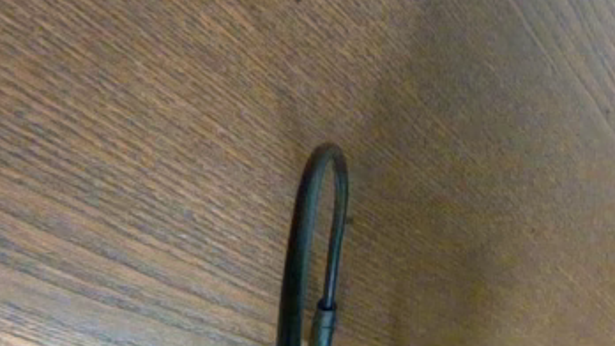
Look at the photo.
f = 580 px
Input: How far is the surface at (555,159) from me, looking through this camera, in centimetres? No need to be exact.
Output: Roughly 25 cm from the viewpoint.
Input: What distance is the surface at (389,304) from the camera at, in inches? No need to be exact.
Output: That's 8 in.
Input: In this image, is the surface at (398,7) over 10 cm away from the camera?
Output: yes
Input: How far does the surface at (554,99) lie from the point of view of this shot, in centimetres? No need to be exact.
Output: Somewhere near 24 cm.
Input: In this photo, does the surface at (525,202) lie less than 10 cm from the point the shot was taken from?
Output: no
